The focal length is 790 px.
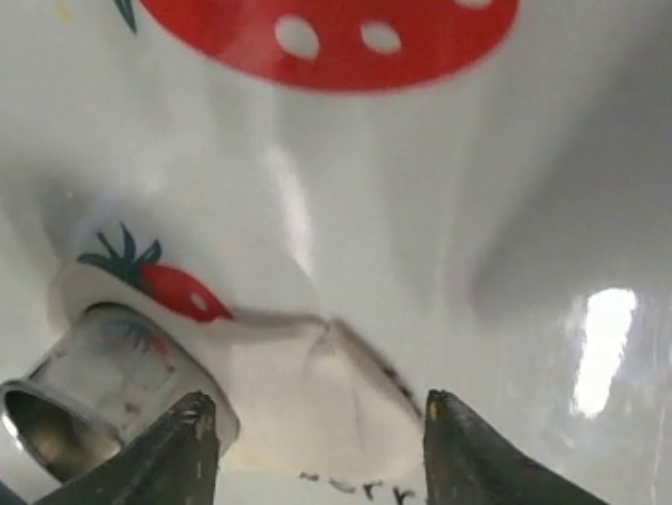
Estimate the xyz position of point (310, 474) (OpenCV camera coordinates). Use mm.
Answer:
(-8, 64, 224)

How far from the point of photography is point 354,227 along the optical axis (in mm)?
149

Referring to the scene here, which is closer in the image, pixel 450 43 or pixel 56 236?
pixel 450 43

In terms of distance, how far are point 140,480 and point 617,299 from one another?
0.262ft

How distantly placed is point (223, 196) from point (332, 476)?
3.76 inches

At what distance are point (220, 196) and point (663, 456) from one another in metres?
0.100

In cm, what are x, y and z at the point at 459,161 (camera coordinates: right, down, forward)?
(1.9, -1.4, 12.7)

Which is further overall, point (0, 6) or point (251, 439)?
point (251, 439)

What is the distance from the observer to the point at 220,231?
17.1 cm

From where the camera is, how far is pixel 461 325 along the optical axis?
0.152 m

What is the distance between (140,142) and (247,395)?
0.071 m

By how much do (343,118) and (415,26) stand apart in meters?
0.023

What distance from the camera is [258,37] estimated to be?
13.1 cm

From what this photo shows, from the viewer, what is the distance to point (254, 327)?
0.615 ft

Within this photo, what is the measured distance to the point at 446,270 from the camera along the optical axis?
144mm

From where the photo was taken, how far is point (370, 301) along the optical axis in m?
0.161

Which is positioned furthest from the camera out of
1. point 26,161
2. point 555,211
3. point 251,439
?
point 251,439

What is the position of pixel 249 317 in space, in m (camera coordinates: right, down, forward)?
(-0.021, 0.016, 0.187)

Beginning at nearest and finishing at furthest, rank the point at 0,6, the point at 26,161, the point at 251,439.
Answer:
the point at 0,6, the point at 26,161, the point at 251,439

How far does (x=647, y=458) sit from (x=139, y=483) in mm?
101

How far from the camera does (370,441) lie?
193 millimetres

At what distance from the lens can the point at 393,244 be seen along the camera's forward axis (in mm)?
147

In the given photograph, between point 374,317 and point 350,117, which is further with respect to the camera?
point 374,317
